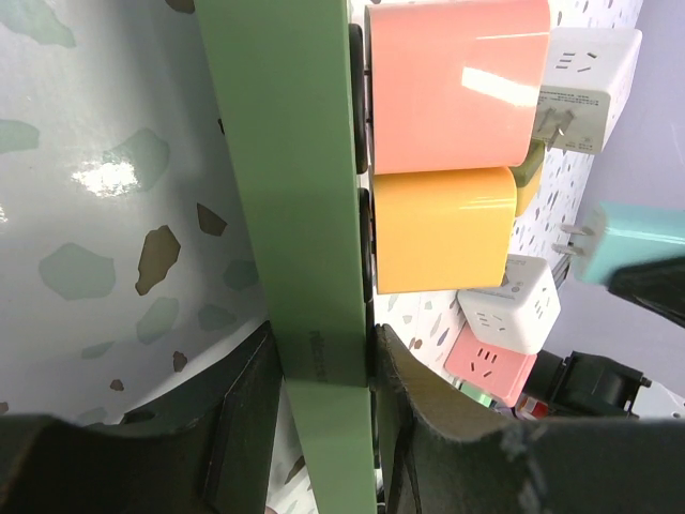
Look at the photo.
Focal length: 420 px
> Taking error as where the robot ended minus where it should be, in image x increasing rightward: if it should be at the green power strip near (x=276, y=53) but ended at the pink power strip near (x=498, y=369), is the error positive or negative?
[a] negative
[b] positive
b
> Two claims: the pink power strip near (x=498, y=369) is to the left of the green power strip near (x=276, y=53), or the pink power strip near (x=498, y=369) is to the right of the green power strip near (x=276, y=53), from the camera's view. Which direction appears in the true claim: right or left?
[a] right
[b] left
a
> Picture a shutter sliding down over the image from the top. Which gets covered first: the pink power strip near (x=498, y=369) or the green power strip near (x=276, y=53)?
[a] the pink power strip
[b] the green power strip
b
